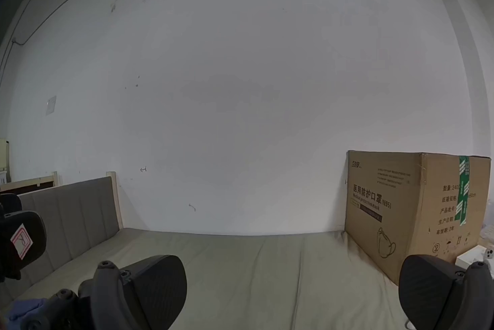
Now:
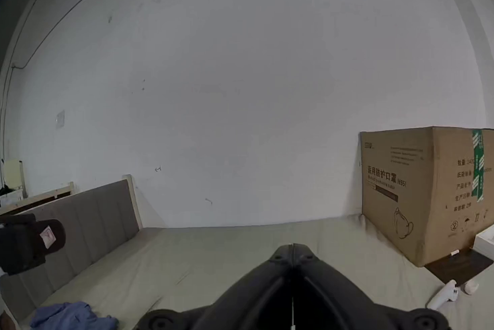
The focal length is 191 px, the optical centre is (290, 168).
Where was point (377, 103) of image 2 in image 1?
[368, 123]
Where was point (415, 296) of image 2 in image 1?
[395, 317]
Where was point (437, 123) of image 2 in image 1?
[426, 150]
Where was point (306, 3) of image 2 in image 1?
[308, 18]
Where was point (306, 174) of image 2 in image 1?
[292, 189]
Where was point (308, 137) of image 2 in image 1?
[297, 151]
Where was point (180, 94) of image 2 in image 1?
[173, 95]
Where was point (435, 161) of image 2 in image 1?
[421, 186]
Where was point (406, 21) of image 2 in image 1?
[404, 44]
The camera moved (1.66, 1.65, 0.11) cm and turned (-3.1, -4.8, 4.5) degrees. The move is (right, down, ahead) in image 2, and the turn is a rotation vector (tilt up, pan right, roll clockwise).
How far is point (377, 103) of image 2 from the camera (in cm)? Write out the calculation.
In image 1: (368, 123)
Lens distortion: too large to triangulate
Estimated depth ~ 105.1 cm
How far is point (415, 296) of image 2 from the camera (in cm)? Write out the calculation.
In image 1: (395, 317)
Lens distortion: too large to triangulate
Estimated depth ~ 40.7 cm
